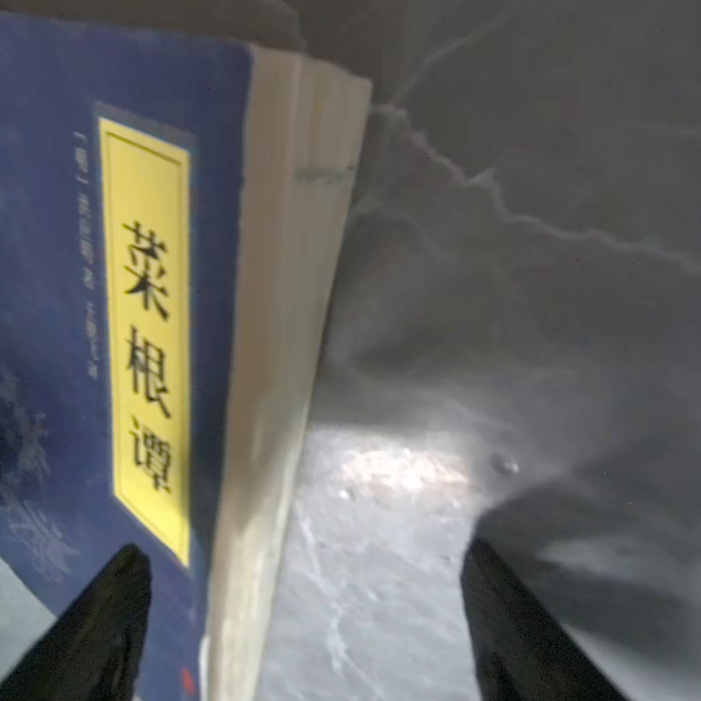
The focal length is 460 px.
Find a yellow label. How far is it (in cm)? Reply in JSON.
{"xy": [144, 165], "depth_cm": 8.6}
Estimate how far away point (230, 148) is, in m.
0.073
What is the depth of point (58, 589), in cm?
16.1
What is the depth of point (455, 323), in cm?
8.6
